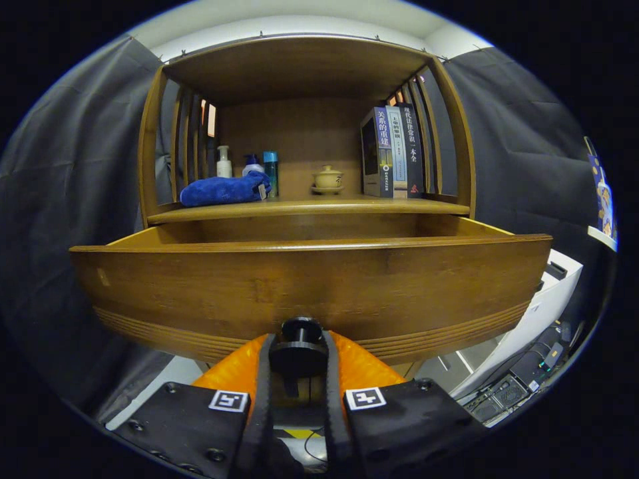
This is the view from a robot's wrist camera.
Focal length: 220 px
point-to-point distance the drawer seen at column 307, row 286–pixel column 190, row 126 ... 564 millimeters
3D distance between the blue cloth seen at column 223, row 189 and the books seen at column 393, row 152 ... 394 millimeters
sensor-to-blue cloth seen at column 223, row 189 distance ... 417 millimeters
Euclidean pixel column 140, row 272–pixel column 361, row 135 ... 729 millimeters
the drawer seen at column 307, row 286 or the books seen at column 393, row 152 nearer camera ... The drawer
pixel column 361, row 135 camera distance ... 646 millimeters
